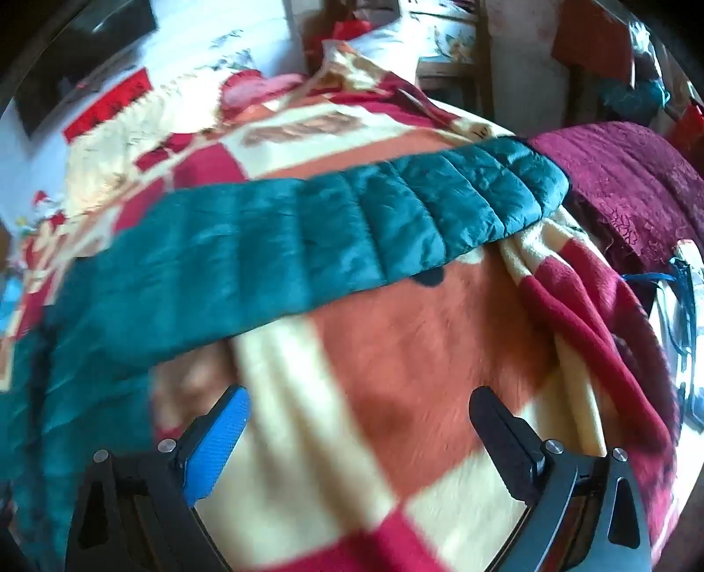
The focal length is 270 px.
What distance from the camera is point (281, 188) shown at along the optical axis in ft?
0.810

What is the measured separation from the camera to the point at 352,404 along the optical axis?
14.5 centimetres

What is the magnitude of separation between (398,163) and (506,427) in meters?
0.250

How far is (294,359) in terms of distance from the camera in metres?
0.165

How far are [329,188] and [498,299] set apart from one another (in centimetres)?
17.7

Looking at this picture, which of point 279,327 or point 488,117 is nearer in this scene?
point 279,327

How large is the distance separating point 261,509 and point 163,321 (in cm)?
14.1

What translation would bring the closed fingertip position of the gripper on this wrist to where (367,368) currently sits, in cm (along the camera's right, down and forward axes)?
(0.6, -0.3, 2.7)

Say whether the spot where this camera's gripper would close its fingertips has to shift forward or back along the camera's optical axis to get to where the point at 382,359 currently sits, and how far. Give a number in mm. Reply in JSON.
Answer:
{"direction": "forward", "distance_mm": 29}

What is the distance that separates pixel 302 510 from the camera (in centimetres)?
11.2

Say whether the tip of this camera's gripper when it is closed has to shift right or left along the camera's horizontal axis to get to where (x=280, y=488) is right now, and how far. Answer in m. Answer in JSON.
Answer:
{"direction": "left", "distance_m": 0.041}

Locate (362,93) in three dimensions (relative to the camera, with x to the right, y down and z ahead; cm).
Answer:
(1.8, -51.6, 48.5)

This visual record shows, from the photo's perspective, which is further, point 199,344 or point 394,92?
point 394,92

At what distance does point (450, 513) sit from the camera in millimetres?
105

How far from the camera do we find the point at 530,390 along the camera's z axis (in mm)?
136

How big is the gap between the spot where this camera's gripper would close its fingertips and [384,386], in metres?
0.025

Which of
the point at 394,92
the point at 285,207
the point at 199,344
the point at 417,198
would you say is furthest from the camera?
the point at 394,92

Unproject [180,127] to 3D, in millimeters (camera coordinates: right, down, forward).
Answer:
(-669, -707, 696)

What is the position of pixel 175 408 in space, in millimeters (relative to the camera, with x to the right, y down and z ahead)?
(-131, 70, 157)

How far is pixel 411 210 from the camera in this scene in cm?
19.5

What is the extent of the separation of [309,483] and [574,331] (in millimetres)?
175

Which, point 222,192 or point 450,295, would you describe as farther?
point 222,192

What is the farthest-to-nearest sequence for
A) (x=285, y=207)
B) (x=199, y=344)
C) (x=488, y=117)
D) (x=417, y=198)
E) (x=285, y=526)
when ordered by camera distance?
1. (x=488, y=117)
2. (x=285, y=207)
3. (x=417, y=198)
4. (x=199, y=344)
5. (x=285, y=526)

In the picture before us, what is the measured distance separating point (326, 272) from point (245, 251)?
7.0 centimetres

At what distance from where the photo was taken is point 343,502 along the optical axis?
0.113 m

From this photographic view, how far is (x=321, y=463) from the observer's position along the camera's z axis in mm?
127

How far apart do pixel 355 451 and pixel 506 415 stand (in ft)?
0.268
